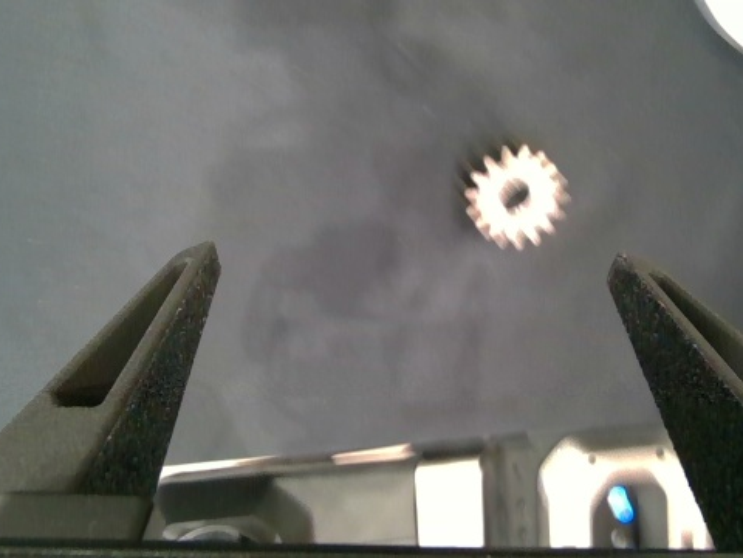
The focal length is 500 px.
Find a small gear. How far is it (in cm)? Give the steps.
Position in the image: (516, 194)
Endpoints: (478, 226), (554, 165)
Size in pixels = sqrt((554 - 478)^2 + (226 - 165)^2) = 97 px
Physical size ≈ 4.1 cm
Distance = focal length * physical size / size in pixels = 500 * 4.1 / 97 = 21.1 cm
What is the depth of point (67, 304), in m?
0.253
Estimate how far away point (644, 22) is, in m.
0.209
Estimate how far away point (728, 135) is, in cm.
23.7
